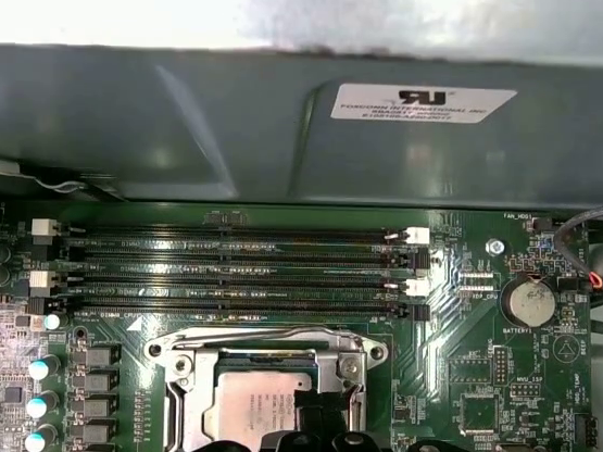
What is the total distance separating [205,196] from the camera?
0.178 m

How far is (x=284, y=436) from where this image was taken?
4.28 inches

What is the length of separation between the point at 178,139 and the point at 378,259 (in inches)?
4.12

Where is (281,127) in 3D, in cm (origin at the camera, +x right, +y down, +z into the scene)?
(-0.4, -2.1, 9.3)

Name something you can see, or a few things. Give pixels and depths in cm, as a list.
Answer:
- cpu cover (188, 360): 17.2 cm
- green motherboard (467, 358): 18.5 cm
- round coin battery (528, 299): 18.3 cm

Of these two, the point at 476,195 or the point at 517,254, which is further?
the point at 517,254

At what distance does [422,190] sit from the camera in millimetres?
161

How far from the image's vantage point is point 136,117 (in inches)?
3.73

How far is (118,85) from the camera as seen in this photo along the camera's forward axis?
76 millimetres

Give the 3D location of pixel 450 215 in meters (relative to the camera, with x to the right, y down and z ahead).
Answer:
(0.066, -0.004, 0.191)

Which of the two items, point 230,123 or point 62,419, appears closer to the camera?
point 230,123

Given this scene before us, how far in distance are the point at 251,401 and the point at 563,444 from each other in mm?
137

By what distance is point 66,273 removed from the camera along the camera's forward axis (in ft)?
0.551

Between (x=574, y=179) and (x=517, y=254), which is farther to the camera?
(x=517, y=254)

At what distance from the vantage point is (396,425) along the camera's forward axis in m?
0.180

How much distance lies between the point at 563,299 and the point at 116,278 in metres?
0.195

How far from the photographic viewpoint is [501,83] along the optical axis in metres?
0.069

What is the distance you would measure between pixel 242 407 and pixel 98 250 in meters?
0.089
